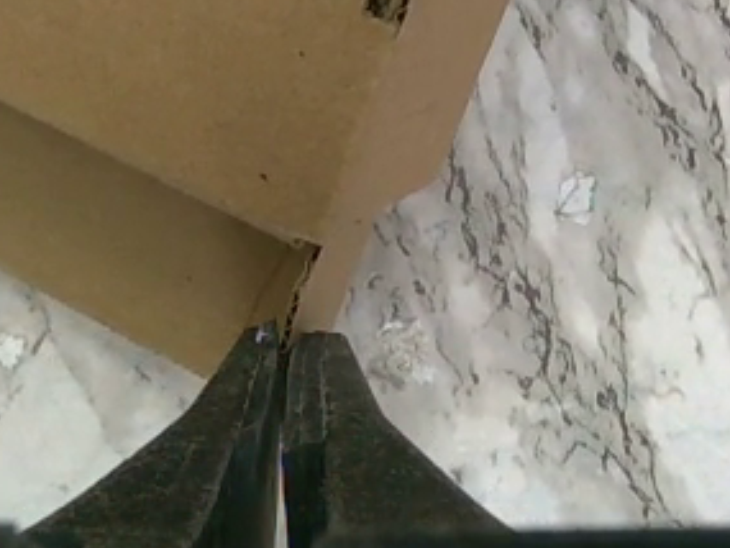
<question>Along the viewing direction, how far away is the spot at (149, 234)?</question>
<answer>19 centimeters</answer>
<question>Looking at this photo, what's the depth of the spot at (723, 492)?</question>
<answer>21 centimeters</answer>
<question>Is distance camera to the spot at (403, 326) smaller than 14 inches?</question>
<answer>yes</answer>
